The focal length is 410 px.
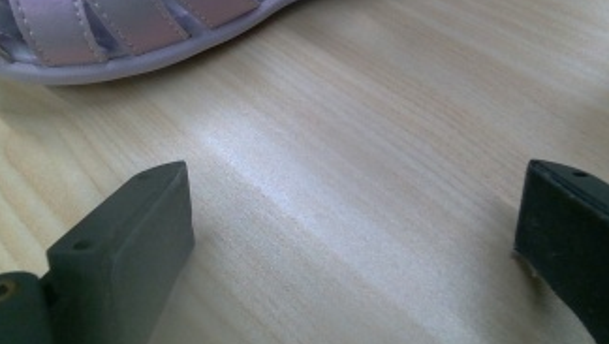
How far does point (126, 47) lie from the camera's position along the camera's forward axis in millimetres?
115

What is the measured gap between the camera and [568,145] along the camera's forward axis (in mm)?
112

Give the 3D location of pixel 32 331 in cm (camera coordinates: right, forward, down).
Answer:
(-3.2, 5.0, 1.9)

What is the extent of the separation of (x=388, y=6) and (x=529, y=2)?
50mm

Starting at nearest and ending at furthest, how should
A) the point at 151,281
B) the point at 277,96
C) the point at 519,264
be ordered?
the point at 151,281 < the point at 519,264 < the point at 277,96

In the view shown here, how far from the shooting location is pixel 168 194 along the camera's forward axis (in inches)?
3.12

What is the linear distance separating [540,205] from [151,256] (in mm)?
74

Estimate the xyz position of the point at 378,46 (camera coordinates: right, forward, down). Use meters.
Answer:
(0.024, 0.131, -0.041)

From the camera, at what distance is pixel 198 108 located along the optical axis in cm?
12.2

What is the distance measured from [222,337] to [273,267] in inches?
0.74

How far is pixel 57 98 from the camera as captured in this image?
0.125 meters

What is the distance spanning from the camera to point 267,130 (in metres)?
0.118

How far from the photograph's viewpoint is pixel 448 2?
139 millimetres

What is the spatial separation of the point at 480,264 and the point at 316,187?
4.5cm

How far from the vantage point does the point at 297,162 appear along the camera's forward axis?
0.370 ft

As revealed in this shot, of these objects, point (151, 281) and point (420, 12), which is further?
point (420, 12)

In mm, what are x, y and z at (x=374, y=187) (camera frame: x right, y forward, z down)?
(19, 109, 4)

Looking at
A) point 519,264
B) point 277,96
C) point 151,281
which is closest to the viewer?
point 151,281

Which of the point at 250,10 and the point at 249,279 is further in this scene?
the point at 250,10

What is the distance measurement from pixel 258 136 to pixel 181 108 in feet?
0.084

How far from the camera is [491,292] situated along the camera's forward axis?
0.095 metres

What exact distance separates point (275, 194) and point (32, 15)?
75 millimetres

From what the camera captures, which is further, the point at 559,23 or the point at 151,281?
the point at 559,23
